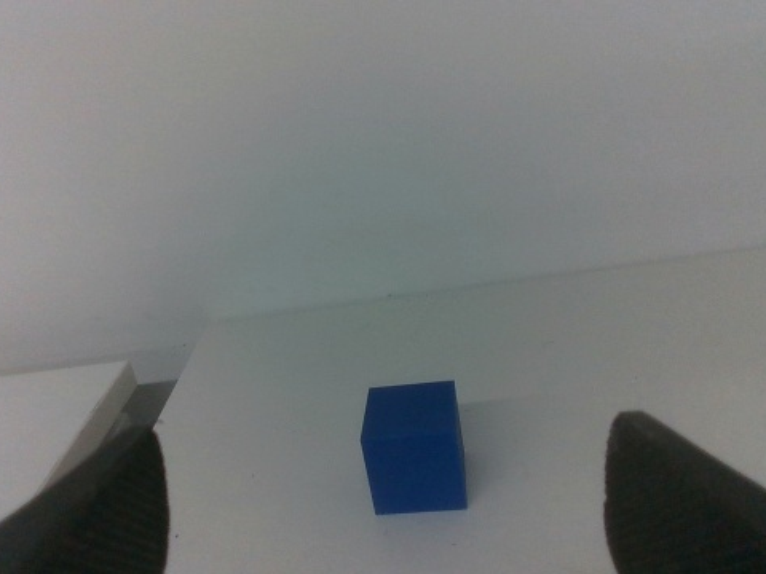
<question>Do you know how wide the small matte blue cube is (m)? Tell me briefly.</question>
<answer>That'd be about 0.051 m.</answer>
